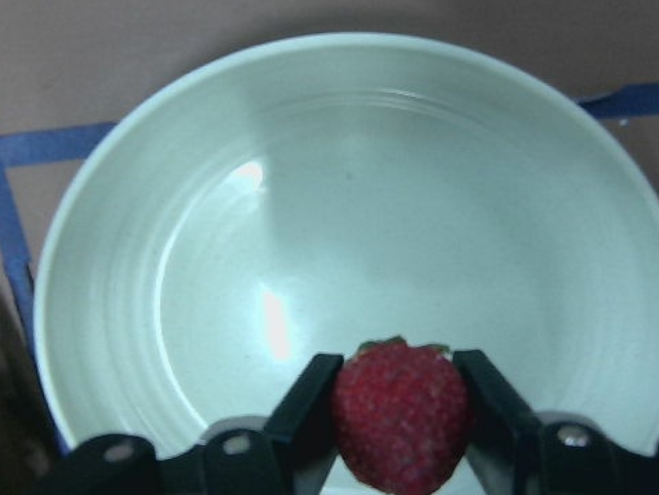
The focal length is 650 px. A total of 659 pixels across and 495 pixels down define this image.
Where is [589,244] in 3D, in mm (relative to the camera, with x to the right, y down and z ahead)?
(79, -1, 194)

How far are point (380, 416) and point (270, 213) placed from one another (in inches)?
3.36

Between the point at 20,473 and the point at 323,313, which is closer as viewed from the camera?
the point at 323,313

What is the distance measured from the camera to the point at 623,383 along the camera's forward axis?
208 mm

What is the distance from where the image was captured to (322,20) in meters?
0.181

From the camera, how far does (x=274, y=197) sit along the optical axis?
198 mm

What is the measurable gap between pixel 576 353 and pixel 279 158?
116mm

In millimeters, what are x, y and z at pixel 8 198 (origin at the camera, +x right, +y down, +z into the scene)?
(-100, -15, 204)

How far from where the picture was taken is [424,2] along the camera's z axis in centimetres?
17.8

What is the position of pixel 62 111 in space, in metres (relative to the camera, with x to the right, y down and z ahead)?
(-0.079, -0.040, 0.193)

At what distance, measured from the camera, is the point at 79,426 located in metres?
0.207

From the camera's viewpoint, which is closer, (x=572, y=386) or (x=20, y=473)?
(x=572, y=386)

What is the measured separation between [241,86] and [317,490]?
0.105m

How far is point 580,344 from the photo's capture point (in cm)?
21.0

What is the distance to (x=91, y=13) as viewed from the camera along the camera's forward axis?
0.182 meters

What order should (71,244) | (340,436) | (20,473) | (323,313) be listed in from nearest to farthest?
1. (340,436)
2. (71,244)
3. (323,313)
4. (20,473)

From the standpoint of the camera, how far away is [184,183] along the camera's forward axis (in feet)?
0.633

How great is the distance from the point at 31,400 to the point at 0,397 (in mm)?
10

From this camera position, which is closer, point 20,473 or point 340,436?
point 340,436

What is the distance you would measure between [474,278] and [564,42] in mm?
76

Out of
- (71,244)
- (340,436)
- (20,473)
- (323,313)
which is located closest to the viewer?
(340,436)

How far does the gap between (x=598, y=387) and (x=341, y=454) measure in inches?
4.46

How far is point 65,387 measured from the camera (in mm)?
203
